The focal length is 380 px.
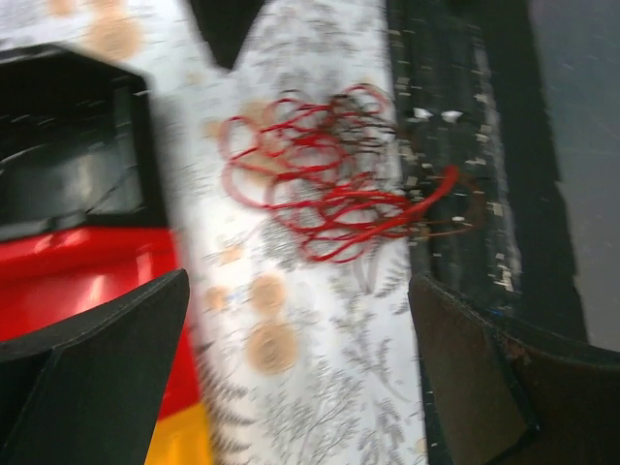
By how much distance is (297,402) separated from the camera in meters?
0.29

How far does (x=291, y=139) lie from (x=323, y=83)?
0.191 feet

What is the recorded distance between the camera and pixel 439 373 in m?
0.12

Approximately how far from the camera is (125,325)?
97 millimetres

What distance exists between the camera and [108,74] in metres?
0.26

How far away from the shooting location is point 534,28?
0.34 meters

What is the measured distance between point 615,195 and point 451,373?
0.33 m

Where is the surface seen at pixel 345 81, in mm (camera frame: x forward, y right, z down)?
(326, 37, -133)

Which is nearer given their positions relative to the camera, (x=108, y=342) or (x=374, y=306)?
(x=108, y=342)

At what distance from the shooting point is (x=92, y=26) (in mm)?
320

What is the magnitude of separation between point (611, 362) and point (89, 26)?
401mm

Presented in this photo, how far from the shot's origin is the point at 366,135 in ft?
1.05

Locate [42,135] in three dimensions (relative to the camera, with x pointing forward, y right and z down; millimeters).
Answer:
(302, -209, -81)

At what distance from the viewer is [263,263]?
0.30 metres

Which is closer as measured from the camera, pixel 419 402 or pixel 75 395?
pixel 75 395

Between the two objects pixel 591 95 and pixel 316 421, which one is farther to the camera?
pixel 591 95

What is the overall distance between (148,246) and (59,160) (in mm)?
124

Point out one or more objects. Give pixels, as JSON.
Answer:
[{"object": "cables", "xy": [334, 189]}]
